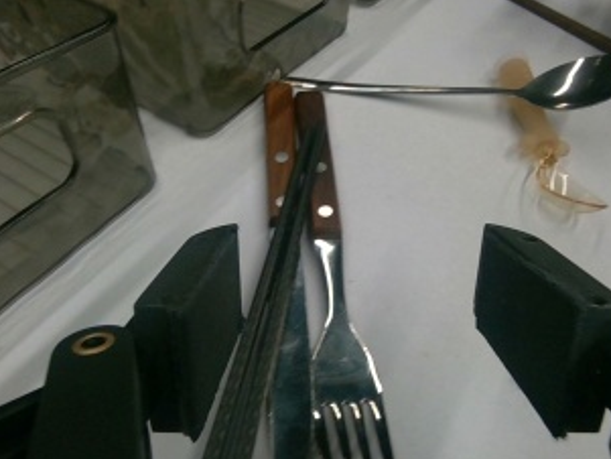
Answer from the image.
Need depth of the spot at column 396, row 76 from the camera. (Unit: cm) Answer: Around 27.3 cm.
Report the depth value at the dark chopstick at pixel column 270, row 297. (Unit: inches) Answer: Somewhere near 6.4 in.
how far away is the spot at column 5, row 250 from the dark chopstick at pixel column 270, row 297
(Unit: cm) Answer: approx 9.1 cm
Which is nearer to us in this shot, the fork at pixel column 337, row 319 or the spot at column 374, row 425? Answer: The spot at column 374, row 425.
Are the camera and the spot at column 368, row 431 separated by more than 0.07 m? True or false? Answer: True.
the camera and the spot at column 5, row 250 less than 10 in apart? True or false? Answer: True.
